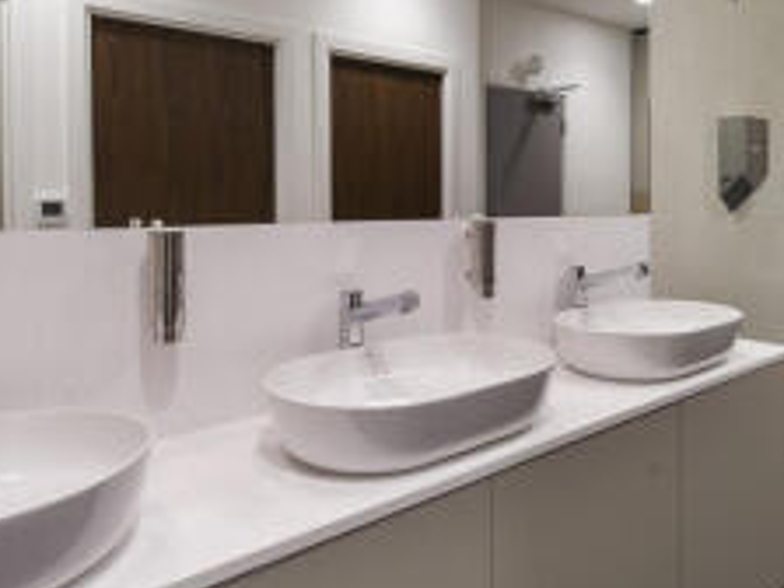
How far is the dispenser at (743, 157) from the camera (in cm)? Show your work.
Endpoints: (737, 115), (737, 211)
True span ≈ 39.1 cm
Apparent span = 211 − 115 = 96 px
Focal length ≈ 650 px
Distance = focal length × true span / apparent span = 650 × 39.1 / 96 = 264.7 cm
